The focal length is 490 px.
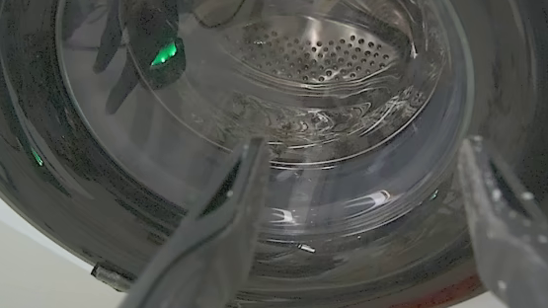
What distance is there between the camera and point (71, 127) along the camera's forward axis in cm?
41.0

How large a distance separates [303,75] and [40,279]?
101.7cm

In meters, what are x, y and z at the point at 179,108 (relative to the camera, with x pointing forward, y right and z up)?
(0.437, -0.080, 0.040)

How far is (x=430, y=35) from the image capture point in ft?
1.104

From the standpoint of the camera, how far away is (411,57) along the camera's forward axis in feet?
1.197

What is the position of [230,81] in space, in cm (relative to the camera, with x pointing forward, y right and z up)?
(42.2, -3.7, 6.2)

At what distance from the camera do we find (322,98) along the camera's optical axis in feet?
1.366

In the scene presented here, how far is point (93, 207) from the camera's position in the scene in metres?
0.448

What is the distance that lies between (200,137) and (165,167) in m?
0.039

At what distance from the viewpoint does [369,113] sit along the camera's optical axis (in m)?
0.413

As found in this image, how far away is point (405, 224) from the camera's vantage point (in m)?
0.411

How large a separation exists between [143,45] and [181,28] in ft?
0.107

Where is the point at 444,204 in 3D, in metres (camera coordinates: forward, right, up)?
(0.382, 0.136, -0.041)

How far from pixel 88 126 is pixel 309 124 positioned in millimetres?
177

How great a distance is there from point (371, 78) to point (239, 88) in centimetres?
11.3

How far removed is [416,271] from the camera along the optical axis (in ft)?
1.366

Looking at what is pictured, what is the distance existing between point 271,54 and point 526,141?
0.682 feet

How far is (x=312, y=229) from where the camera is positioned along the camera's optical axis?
456 millimetres
